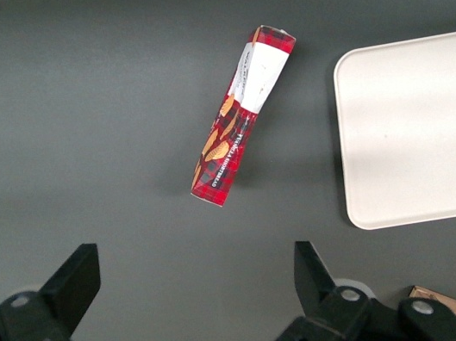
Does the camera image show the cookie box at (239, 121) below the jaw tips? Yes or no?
No.
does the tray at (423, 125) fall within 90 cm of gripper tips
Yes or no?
Yes.
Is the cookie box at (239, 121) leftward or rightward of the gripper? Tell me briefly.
The cookie box at (239, 121) lies to the gripper's right.
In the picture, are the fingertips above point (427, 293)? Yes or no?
Yes.
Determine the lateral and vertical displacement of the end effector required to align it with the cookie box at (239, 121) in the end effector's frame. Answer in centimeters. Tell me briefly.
It's 3.6 cm right and 3.6 cm up.
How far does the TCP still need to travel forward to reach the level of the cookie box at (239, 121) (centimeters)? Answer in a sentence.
The cookie box at (239, 121) lies ahead of the gripper tips, along the gripper axis, by 21.6 cm.
